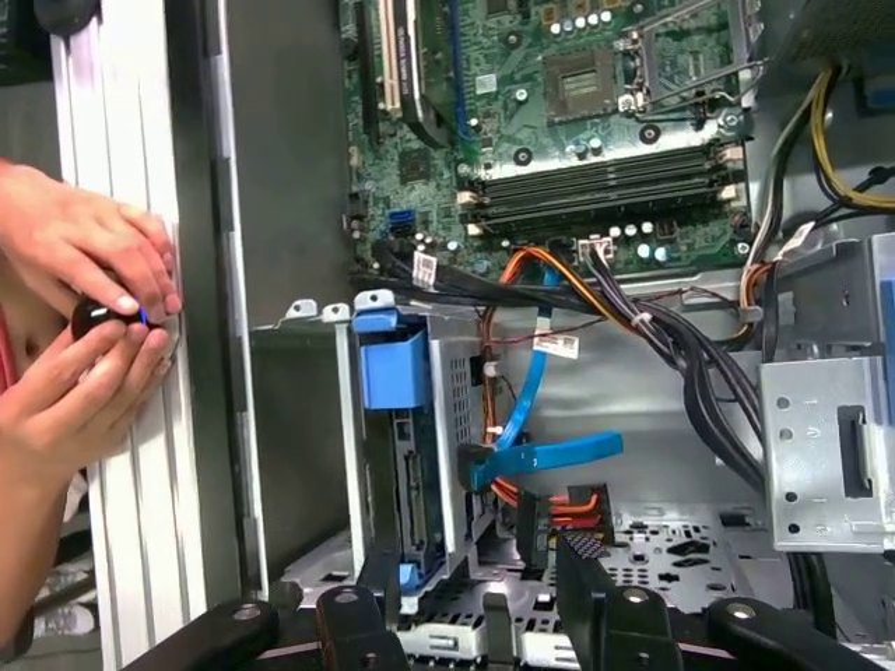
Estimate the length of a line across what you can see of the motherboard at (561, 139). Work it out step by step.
True span: about 24.7 cm
Edges: (350, 139), (746, 139)
Span in pixels = 746 - 350 = 396 px
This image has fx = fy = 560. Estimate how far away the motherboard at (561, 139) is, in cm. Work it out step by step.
Depth = focal length * true span / span in pixels = 560 * 24.7 / 396 = 34.9 cm
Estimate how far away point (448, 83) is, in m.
0.331
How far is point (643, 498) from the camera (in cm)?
34.5
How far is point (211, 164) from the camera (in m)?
0.232
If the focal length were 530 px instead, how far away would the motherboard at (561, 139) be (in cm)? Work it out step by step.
Depth = focal length * true span / span in pixels = 530 * 24.7 / 396 = 33.1 cm
